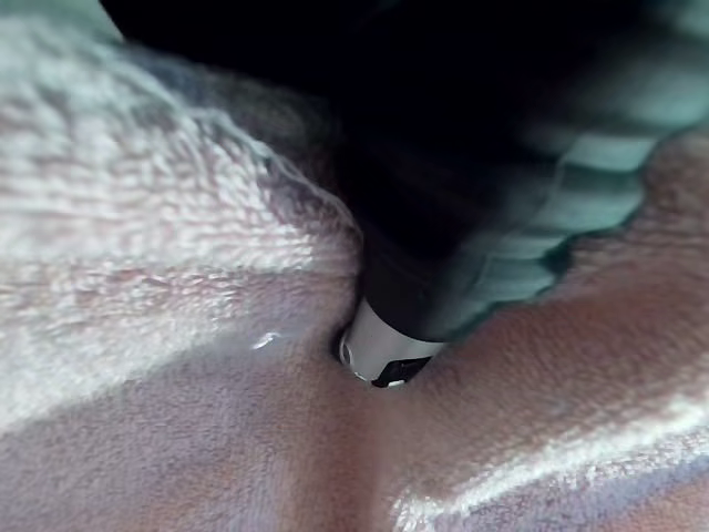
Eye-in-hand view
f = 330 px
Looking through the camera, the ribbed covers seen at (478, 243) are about 7.0 centimeters away.
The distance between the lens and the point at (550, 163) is 5.9 centimeters.
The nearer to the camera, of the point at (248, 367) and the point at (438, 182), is the point at (438, 182).
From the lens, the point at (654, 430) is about 9.2 centimeters away.
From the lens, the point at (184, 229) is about 8.0 centimeters away.
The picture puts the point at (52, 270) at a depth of 8.2 centimeters.
